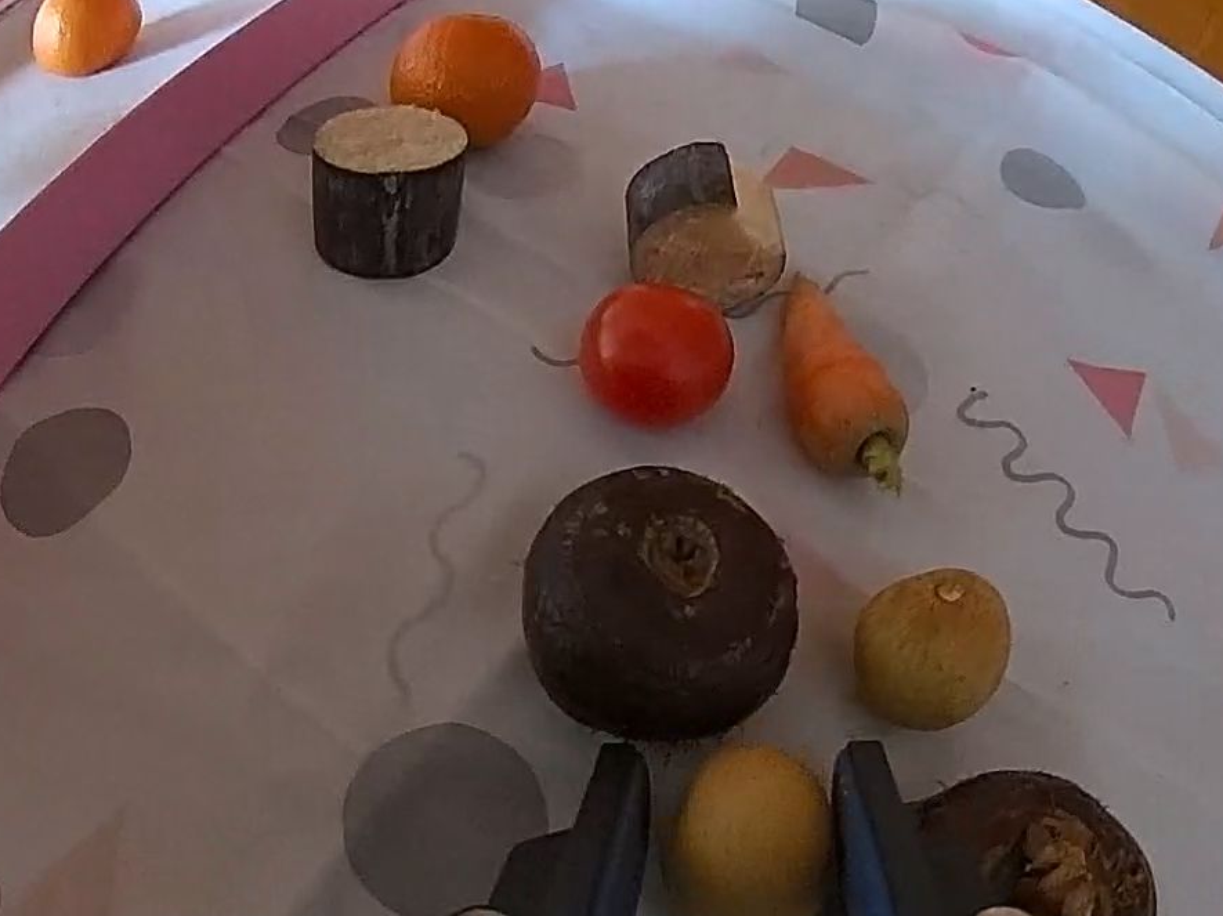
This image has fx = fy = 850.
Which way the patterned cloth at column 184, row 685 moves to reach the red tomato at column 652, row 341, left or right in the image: right.
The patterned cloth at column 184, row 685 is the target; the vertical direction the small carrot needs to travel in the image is down.
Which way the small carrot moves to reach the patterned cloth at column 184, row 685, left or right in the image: left.
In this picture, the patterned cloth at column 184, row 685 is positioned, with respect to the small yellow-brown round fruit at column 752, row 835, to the left.
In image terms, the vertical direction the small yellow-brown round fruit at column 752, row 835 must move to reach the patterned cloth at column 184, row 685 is up.
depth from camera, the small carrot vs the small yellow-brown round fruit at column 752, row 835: farther
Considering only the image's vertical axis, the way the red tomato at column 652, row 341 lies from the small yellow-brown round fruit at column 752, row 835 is up.
